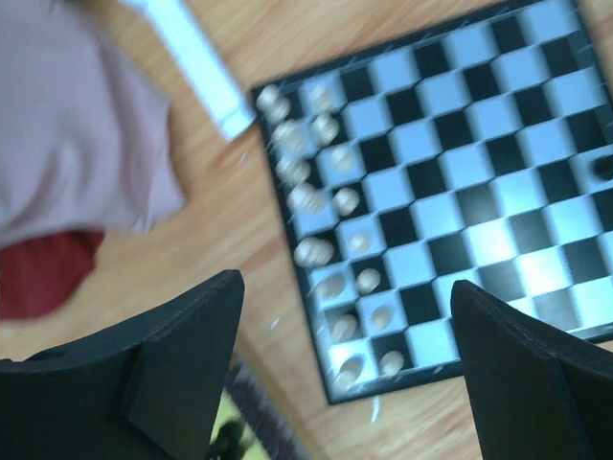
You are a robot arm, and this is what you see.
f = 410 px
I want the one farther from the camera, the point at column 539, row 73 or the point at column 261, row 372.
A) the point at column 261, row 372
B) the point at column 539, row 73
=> A
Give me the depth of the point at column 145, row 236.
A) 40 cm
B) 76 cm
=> A
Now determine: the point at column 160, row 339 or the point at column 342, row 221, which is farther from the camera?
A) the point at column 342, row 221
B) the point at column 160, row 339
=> A
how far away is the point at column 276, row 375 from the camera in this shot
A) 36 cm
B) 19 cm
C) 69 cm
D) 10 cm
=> A
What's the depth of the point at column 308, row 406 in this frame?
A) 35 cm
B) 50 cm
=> A
